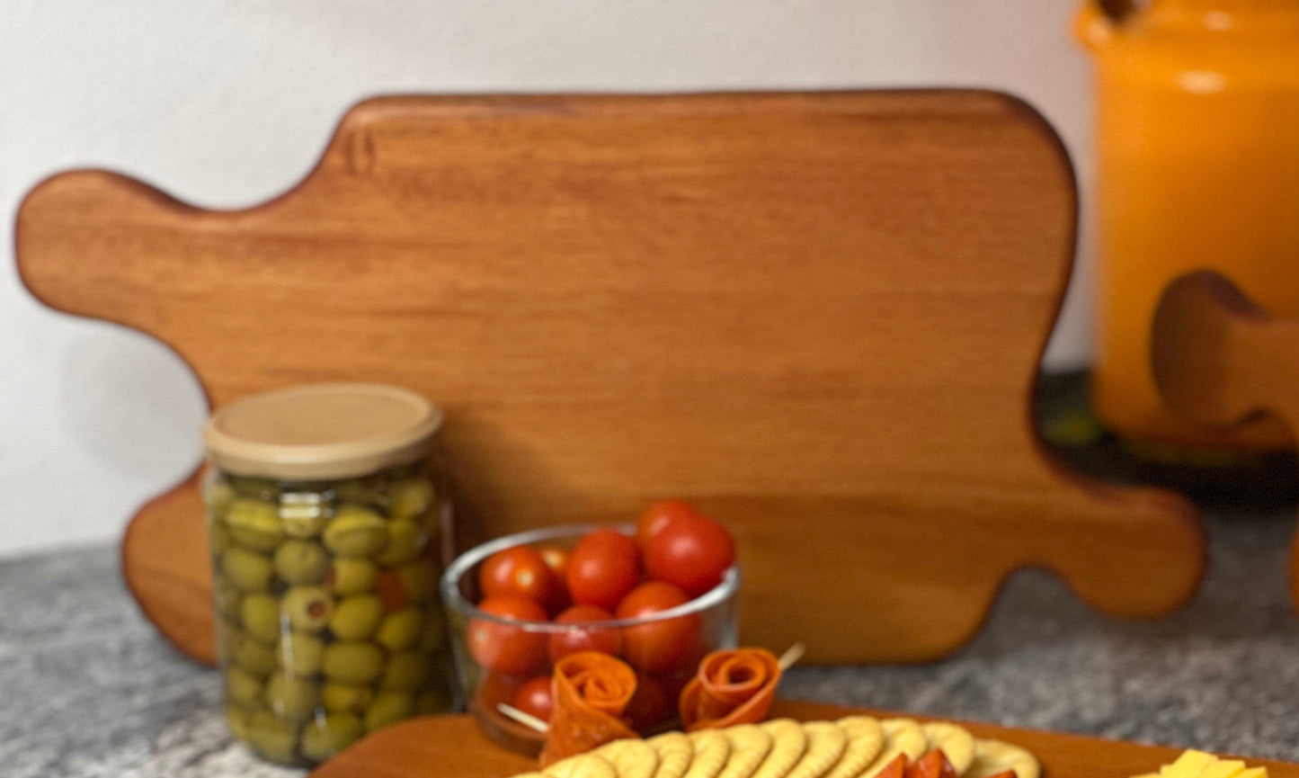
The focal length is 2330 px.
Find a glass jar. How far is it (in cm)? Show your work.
Location: (326, 565)
Edges: (326, 386), (326, 757)
Size in the image = 757 - 386 = 371 px
Physical size ~ 11.4 cm
Distance from the camera = focal length * physical size / size in the image = 2330 * 11.4 / 371 = 71.6 cm
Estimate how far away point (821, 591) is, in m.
0.782
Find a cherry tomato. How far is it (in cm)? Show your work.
Location: (690, 553)
Edges: (645, 560), (734, 547)
Size in the image = sqrt((734 - 645)**2 + (560 - 547)**2) = 90 px
Physical size ~ 2.7 cm
Distance from the camera = focal length * physical size / size in the image = 2330 * 2.7 / 90 = 69.9 cm
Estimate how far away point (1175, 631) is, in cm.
81.9
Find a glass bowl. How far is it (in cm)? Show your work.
Location: (538, 637)
Edges: (452, 639), (735, 642)
Size in the image = sqrt((735 - 452)**2 + (642 - 639)**2) = 283 px
Physical size ~ 8.6 cm
Distance from the camera = focal length * physical size / size in the image = 2330 * 8.6 / 283 = 70.8 cm
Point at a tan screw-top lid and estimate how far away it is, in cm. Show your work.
Location: (320, 430)
Edges: (206, 441), (440, 423)
Size in the image = sqrt((440 - 206)**2 + (441 - 423)**2) = 235 px
Physical size ~ 7.2 cm
Distance from the camera = focal length * physical size / size in the image = 2330 * 7.2 / 235 = 71.4 cm
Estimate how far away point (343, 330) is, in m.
0.761
